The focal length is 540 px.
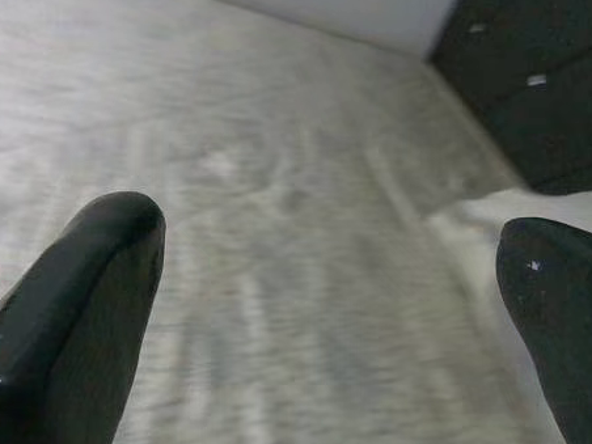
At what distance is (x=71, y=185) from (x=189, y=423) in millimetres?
304

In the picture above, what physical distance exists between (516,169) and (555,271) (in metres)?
1.022

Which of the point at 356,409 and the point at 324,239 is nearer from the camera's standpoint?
the point at 356,409

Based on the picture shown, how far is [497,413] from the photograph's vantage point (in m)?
0.571

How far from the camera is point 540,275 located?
89 mm

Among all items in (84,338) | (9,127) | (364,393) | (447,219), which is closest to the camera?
(84,338)

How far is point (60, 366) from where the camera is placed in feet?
0.205

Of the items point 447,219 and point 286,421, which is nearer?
point 286,421

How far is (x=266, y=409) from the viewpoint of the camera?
0.473 meters

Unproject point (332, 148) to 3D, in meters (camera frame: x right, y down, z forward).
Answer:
(0.060, -0.121, 0.870)

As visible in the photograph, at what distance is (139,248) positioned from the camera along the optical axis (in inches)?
3.45

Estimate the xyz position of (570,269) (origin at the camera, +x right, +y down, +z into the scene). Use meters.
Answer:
(0.041, 0.007, 0.080)

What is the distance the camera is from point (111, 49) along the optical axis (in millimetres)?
860

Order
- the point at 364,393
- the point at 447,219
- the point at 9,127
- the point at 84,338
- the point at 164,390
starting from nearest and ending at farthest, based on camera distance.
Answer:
the point at 84,338 → the point at 164,390 → the point at 364,393 → the point at 9,127 → the point at 447,219

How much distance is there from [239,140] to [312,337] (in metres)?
0.348

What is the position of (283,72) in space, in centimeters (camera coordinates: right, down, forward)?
(-2.3, -29.1, 102.4)

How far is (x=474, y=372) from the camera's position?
60.4 cm

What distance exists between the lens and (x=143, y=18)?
985 millimetres

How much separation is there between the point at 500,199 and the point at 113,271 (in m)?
0.731

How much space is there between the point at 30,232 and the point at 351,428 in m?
0.359

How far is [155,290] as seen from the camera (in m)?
0.101

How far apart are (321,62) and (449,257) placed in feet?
1.912

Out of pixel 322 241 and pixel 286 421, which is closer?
pixel 286 421
